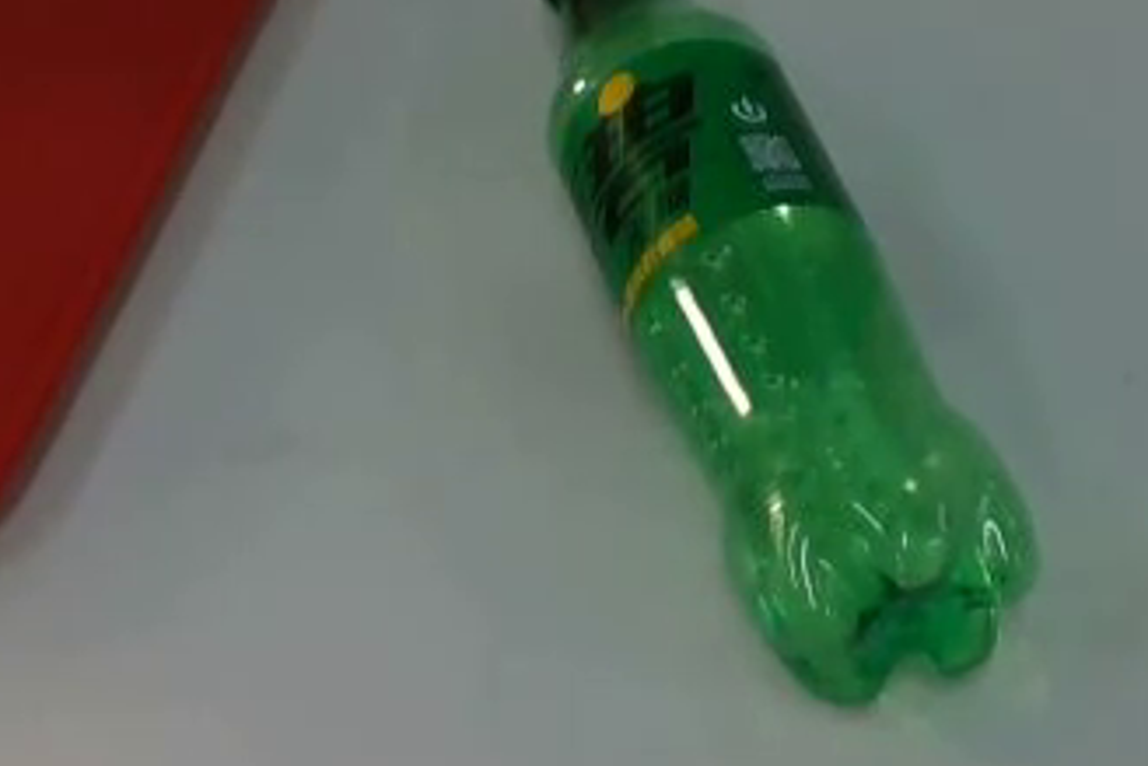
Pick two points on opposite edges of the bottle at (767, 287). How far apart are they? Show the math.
True size: about 5.7 cm
Edge pixels: (642, 356), (867, 233)
Size in the image = sqrt((867 - 642)^2 + (356 - 233)^2) = 256 px
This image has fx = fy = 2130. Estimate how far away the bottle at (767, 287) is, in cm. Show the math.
Distance = focal length * true size / size in the image = 2130 * 5.7 / 256 = 47.4 cm
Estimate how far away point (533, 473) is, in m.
0.497
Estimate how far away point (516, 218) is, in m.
0.552
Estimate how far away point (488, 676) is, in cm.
46.1
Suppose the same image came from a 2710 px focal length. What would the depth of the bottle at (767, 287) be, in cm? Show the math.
Distance = focal length * true size / size in the image = 2710 * 5.7 / 256 = 60.3 cm
